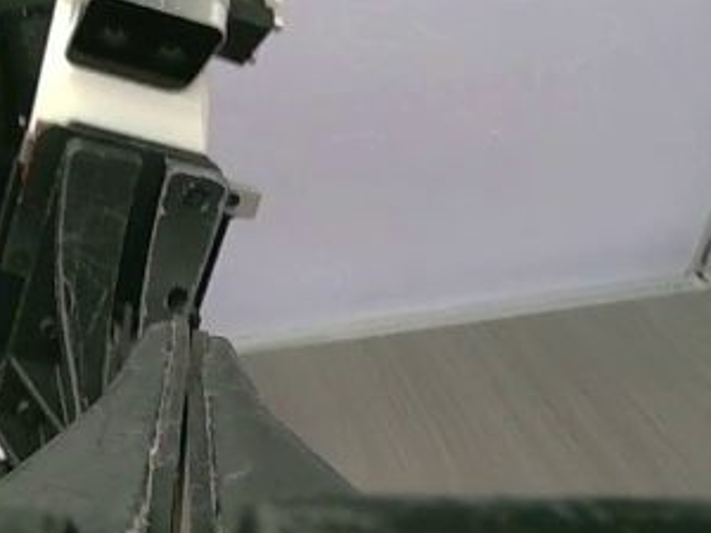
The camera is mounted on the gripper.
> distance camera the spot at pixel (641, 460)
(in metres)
0.802
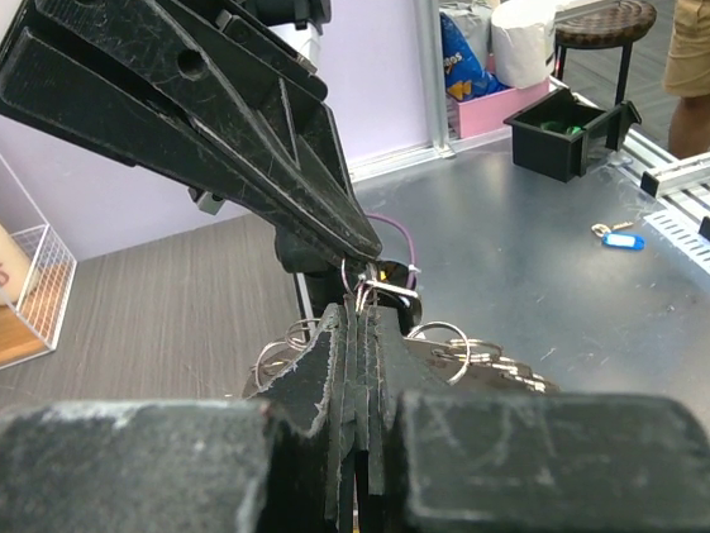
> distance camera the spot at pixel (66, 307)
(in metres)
0.739
